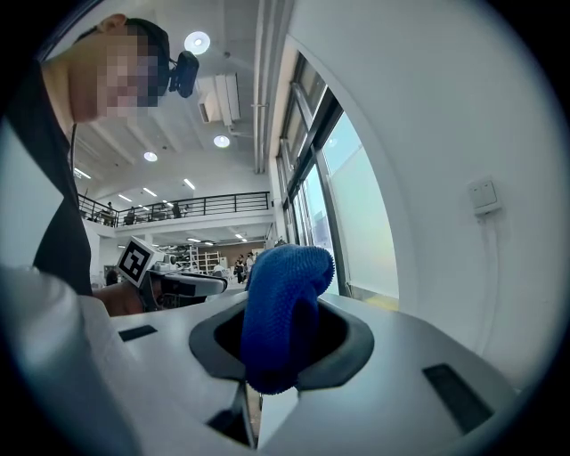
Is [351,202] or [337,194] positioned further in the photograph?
[337,194]

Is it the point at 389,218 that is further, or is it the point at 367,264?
the point at 367,264

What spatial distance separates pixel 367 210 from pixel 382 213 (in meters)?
0.17

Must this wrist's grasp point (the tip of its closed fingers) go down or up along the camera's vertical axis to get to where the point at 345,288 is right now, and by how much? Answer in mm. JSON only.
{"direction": "down", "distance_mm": 629}

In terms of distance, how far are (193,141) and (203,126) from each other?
3.444ft

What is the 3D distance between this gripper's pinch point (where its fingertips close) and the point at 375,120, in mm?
769

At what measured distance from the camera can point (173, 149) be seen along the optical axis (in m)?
4.49

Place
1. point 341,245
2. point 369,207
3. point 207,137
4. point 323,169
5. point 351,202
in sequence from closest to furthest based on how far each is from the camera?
point 369,207 → point 351,202 → point 341,245 → point 323,169 → point 207,137

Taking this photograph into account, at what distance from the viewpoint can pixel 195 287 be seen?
183 mm

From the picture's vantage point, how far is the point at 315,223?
1975 mm

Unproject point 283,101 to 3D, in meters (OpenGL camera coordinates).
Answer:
(-0.032, 2.829, -2.461)

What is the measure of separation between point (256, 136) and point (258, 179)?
1821 millimetres

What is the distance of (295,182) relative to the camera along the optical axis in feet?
8.35

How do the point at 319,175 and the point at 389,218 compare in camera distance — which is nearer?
the point at 389,218

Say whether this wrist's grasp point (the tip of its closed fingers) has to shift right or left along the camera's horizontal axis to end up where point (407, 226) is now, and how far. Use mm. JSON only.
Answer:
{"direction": "right", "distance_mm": 471}

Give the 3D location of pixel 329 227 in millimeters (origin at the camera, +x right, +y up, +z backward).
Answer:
(504, -42, -1497)

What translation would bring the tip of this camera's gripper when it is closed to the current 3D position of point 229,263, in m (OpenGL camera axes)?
(-2.948, -2.033, -6.584)

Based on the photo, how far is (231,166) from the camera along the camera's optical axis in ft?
16.86

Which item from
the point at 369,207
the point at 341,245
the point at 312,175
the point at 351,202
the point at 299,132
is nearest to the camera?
the point at 369,207

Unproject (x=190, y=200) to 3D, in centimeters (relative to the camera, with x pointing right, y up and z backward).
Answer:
(-376.3, 91.6, -466.1)

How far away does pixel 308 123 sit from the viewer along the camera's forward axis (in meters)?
1.69

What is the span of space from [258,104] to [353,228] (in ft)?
11.61

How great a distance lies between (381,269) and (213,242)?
7.60 metres

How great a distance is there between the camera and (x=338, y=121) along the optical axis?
1.19 m

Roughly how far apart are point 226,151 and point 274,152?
8.086 ft

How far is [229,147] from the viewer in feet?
15.71

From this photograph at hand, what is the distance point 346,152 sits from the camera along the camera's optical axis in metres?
1.19
